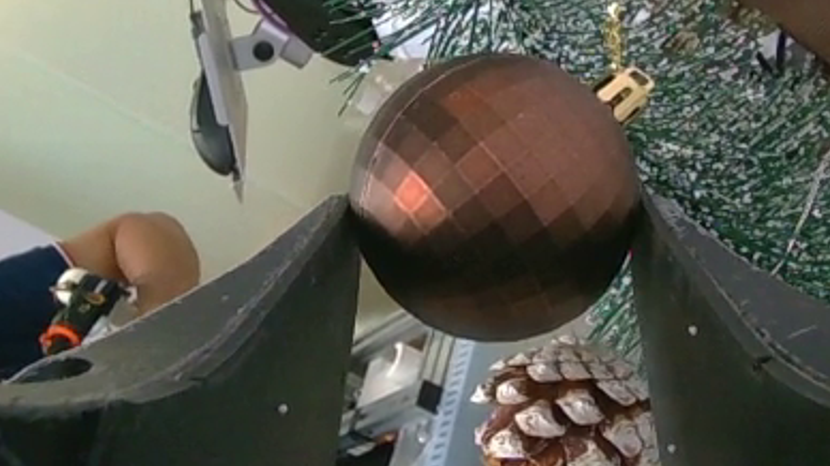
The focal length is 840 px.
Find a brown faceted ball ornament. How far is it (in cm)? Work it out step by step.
Pixel: (497, 193)
Opposite edges: (392, 95), (596, 299)
Span in the image = sqrt((596 - 392)**2 + (299 - 95)**2) = 288 px
Real span ~ 4.7 cm
Distance from the camera = focal length * real span / span in the image = 840 * 4.7 / 288 = 13.7 cm
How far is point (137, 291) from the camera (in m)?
1.01
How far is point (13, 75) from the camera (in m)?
1.69
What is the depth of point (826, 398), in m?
0.06
